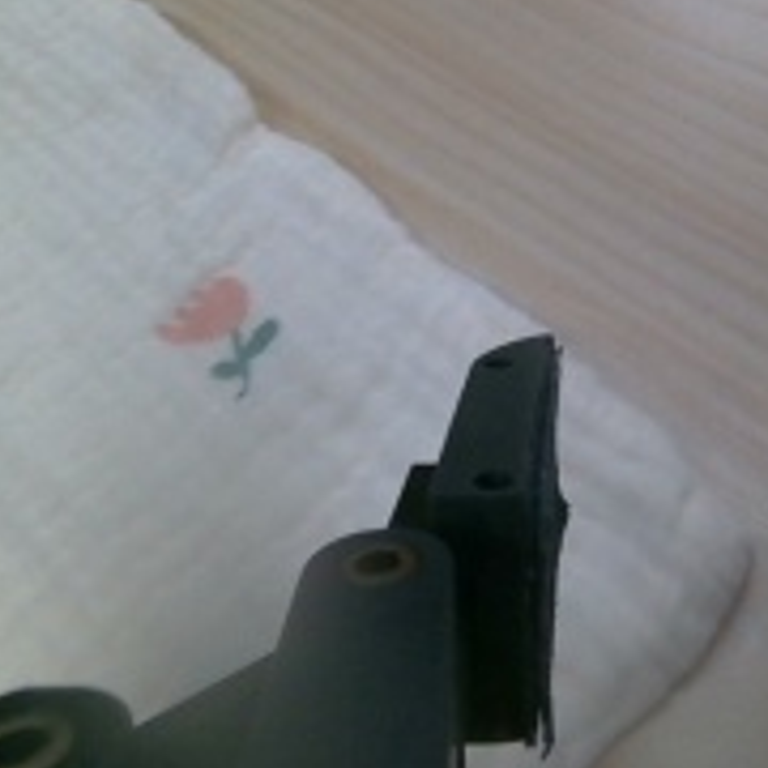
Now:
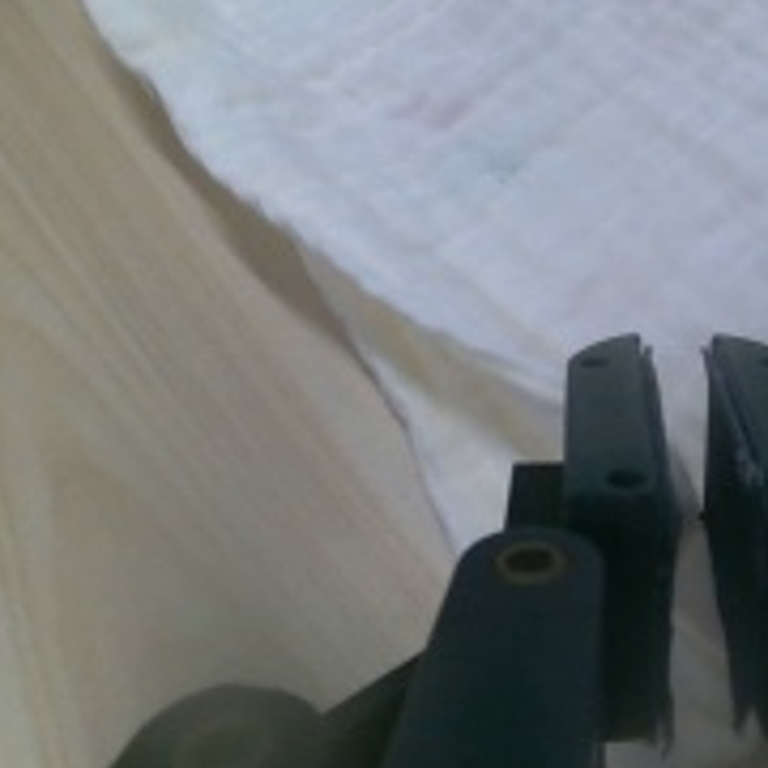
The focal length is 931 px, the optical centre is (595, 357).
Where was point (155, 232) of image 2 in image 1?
out of view
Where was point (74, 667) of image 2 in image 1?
out of view
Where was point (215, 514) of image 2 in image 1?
out of view
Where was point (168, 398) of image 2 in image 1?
out of view
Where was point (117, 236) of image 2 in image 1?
out of view
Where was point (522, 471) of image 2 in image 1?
on the gripper
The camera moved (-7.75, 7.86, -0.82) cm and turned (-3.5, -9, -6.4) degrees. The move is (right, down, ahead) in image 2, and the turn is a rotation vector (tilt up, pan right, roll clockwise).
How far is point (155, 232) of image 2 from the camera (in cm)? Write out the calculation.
In image 1: out of view, so can't triangulate
Estimated depth ≈ 17.0 cm
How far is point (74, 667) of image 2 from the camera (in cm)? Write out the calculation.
In image 1: out of view, so can't triangulate
Estimated depth ≈ 12.8 cm
